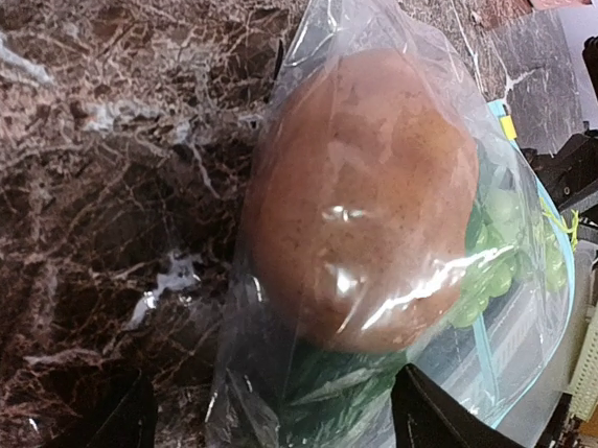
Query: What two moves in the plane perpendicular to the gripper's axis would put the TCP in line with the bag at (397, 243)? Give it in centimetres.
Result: right 2.8 cm, up 4.4 cm
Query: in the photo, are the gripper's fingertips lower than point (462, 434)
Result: no
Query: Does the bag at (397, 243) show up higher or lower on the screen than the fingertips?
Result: higher
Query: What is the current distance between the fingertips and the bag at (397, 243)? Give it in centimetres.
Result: 5.3 cm
